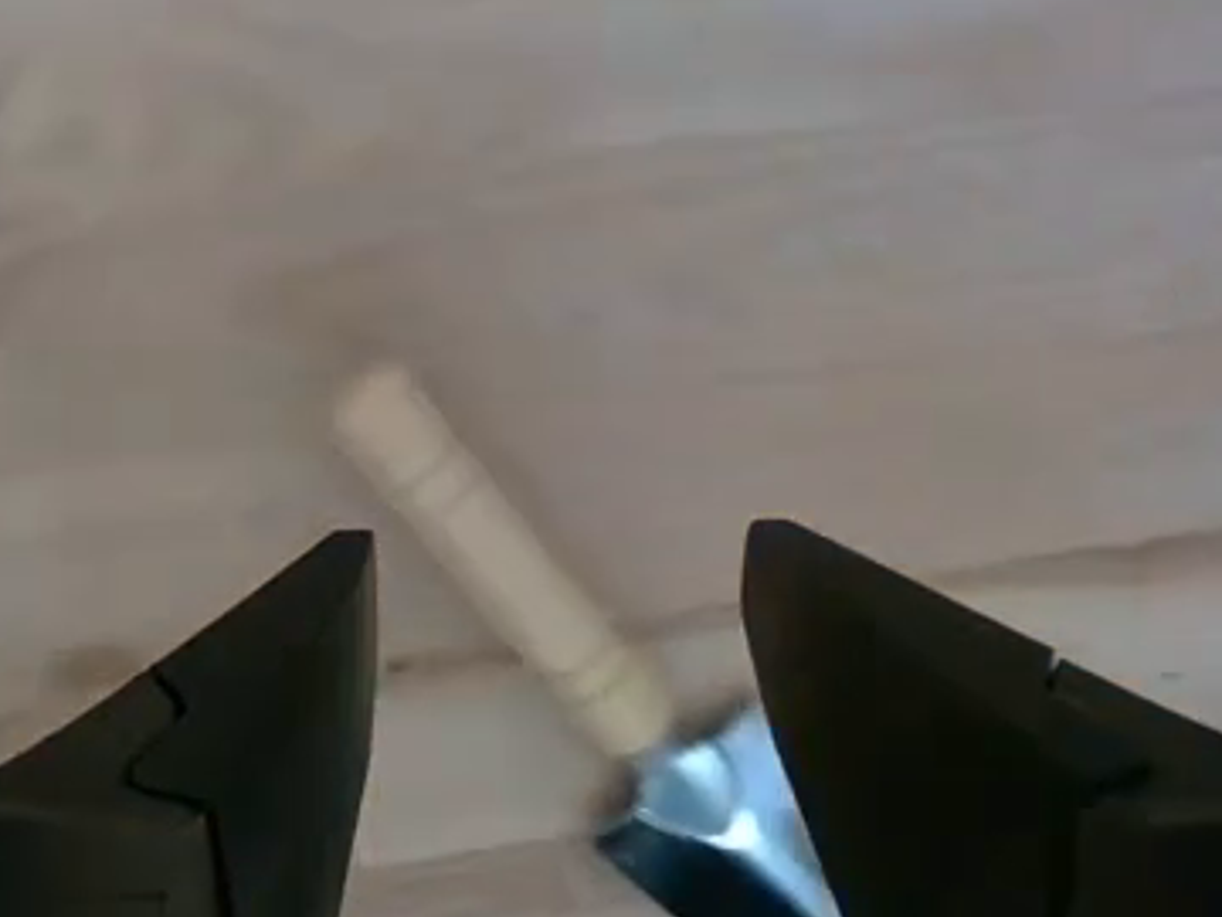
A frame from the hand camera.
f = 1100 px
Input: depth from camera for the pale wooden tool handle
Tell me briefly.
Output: Estimated at 21.6 cm.
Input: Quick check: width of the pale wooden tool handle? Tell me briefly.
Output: About 1.8 cm.
